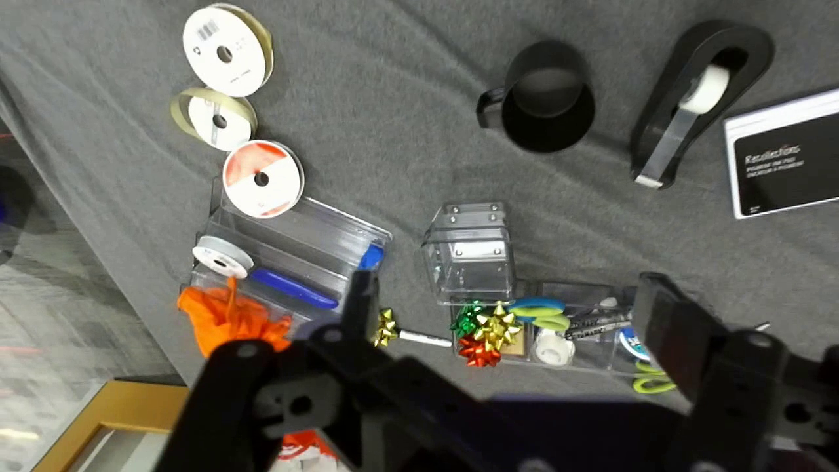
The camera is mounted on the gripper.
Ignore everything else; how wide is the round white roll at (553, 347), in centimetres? About 6.0 centimetres.
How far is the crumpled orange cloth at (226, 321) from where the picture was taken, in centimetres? About 69.5 centimetres.
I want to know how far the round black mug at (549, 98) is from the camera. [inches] About 19.6 inches.
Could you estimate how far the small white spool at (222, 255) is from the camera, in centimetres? About 68.2 centimetres.
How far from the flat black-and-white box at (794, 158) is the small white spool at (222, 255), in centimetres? About 70.2 centimetres.
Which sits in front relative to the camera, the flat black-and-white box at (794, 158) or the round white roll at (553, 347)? The flat black-and-white box.
